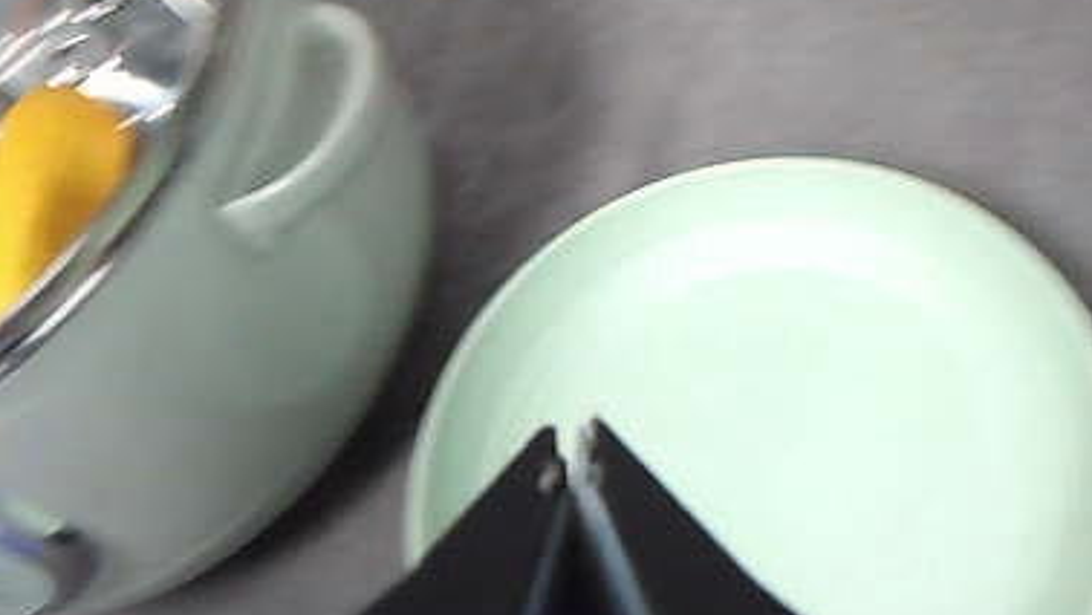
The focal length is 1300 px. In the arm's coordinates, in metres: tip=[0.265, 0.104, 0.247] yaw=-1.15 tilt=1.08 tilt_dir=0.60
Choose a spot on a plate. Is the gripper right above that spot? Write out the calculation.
Plate: pixel (787, 431)
Where the gripper would land: below the image
Error right in the image ≈ -0.009 m
Error up in the image ≈ 0.125 m
Image right, in the arm's axes = (cos(yaw), sin(yaw)) = (cos(-1.15), sin(-1.15)) = (0.408, -0.913)
Image up, in the arm's axes = (-sin(yaw), cos(yaw)) = (0.913, 0.408)
Move = error right × image right + error up × image up = -0.009 × (0.408, -0.913) + 0.125 × (0.913, 0.408) = (0.110, 0.059) m
New position = tip + move = (0.265, 0.104) + (0.110, 0.059) = (0.375, 0.163) m
Distance to move = √(0.110² + 0.059²) = 0.125 m
Lined up (within 0.02 m)? 0.125 ≥ 0.02, so no
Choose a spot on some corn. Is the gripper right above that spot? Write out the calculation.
Corn: pixel (33, 215)
Where the gripper would land: below the image
Error right in the image ≈ -0.233 m
Error up in the image ≈ 0.200 m
Image right, in the arm's axes = (cos(yaw), sin(yaw)) = (cos(-1.15), sin(-1.15)) = (0.408, -0.913)
Image up, in the arm's axes = (-sin(yaw), cos(yaw)) = (0.913, 0.408)
Move = error right × image right + error up × image up = -0.233 × (0.408, -0.913) + 0.200 × (0.913, 0.408) = (0.088, 0.294) m
New position = tip + move = (0.265, 0.104) + (0.088, 0.294) = (0.353, 0.398) m
Distance to move = √(0.088² + 0.294²) = 0.307 m
Lined up (within 0.02 m)? 0.307 ≥ 0.02, so no
